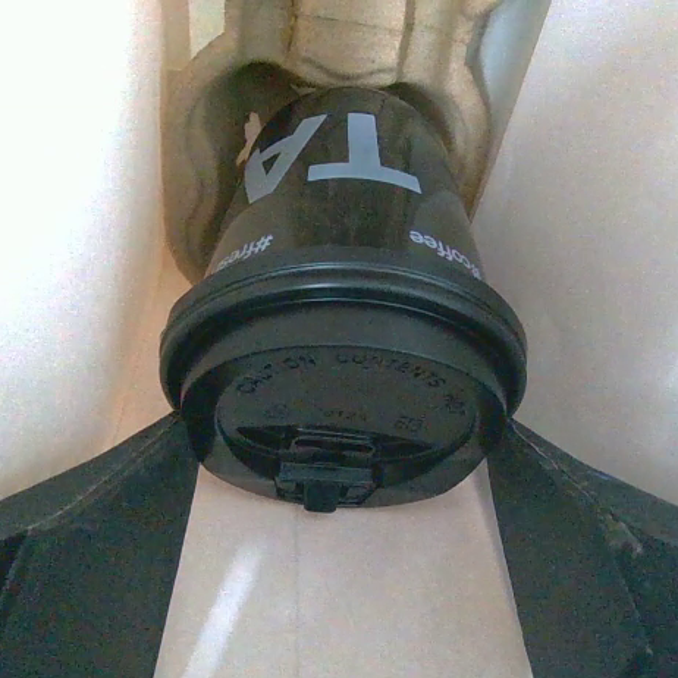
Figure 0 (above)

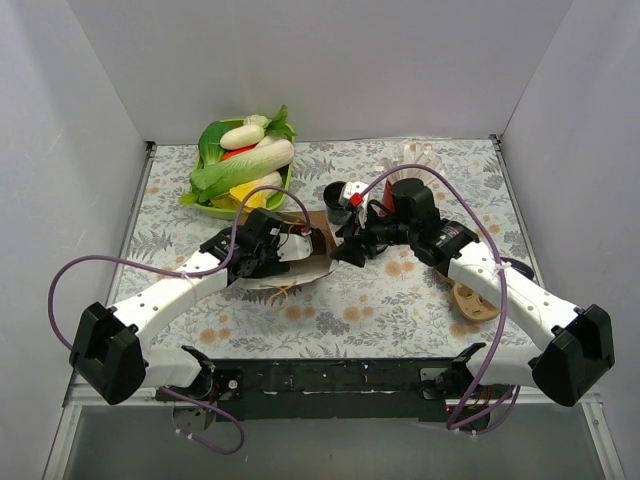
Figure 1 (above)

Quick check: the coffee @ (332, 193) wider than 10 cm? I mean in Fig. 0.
no
